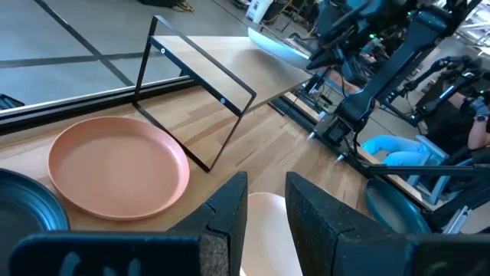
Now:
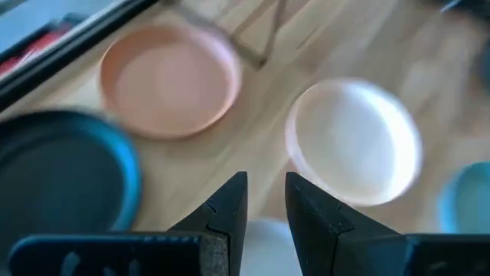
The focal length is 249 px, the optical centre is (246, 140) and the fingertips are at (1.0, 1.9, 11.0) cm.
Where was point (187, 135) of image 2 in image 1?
[127, 218]
